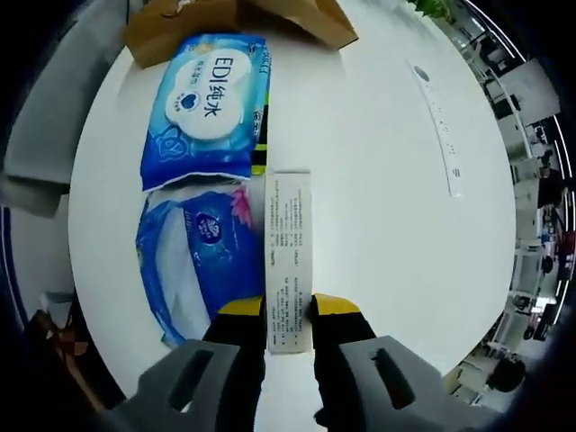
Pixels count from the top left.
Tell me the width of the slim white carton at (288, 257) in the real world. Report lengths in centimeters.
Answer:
2.7 centimeters
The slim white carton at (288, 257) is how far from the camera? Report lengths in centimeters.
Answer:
10.3 centimeters
